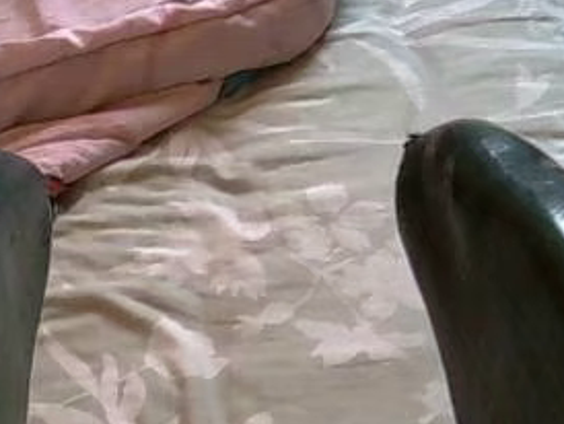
[INFO] farther from lens, the spot at x=97, y=97 or the spot at x=375, y=239: The spot at x=97, y=97.
[INFO] farther from lens, the spot at x=361, y=29 or the spot at x=330, y=229: The spot at x=361, y=29.
[INFO] farther from lens, the spot at x=256, y=332 or the spot at x=192, y=169: The spot at x=192, y=169.
[INFO] measured depth of the spot at x=278, y=256: 509 millimeters.
[INFO] the spot at x=192, y=169 distance from the spot at x=256, y=332: 153 millimeters.
